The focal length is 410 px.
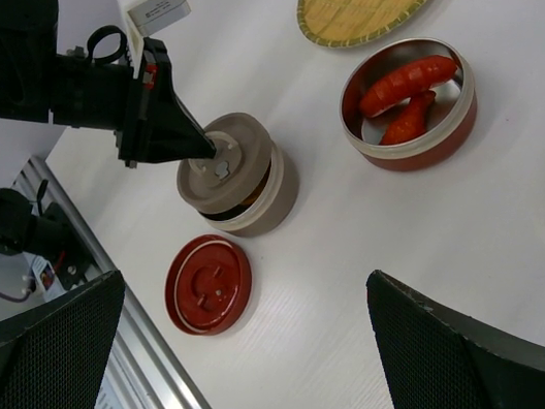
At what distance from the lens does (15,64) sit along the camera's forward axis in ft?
0.909

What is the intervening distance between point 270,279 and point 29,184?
0.652m

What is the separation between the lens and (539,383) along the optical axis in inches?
2.46

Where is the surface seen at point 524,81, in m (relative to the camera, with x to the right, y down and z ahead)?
(0.219, -0.107, 0.364)

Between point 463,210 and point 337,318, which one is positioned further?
point 337,318

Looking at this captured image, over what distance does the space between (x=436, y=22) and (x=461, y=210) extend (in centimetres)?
21.0

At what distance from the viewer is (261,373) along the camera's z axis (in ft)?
1.306

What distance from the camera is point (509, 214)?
1.092 feet

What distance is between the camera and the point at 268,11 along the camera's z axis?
1.928ft

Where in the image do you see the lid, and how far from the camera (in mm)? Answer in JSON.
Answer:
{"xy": [223, 162], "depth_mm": 420}

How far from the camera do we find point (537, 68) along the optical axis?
362 mm

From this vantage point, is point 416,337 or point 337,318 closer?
point 416,337

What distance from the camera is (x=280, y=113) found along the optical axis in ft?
1.665

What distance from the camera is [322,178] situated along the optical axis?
17.35 inches

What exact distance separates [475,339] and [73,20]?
92.9cm

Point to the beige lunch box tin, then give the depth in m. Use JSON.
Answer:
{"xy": [268, 193], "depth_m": 0.410}

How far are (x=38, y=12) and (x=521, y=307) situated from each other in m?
0.399

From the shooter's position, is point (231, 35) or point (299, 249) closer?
point (299, 249)

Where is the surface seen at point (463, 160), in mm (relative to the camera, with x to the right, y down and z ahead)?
(170, -39, 368)
